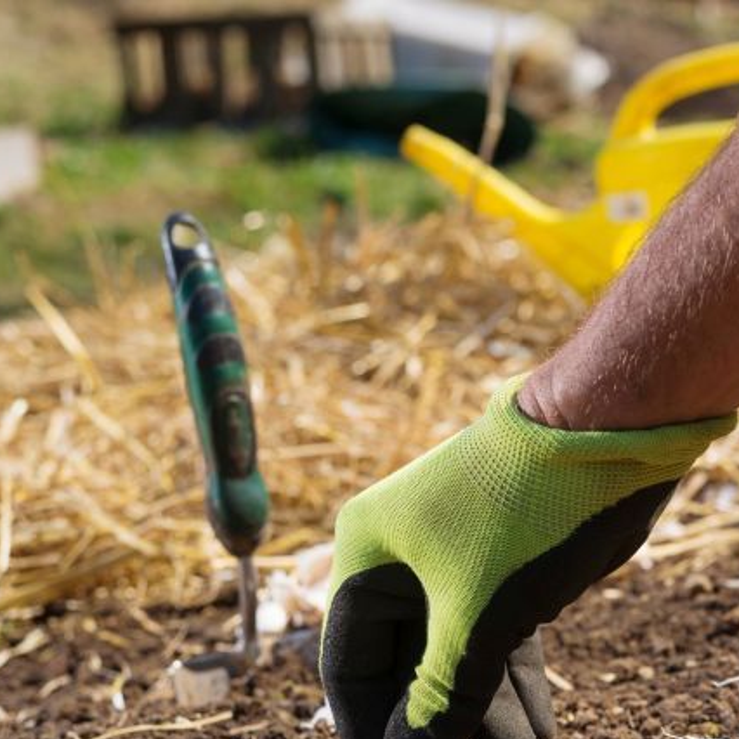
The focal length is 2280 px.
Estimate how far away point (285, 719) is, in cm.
97.1
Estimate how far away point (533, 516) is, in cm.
78.9
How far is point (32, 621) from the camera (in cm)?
116.7
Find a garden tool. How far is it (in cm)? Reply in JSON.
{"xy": [217, 420], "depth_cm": 95.5}
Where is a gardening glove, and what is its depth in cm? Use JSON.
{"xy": [479, 587], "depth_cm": 79.5}
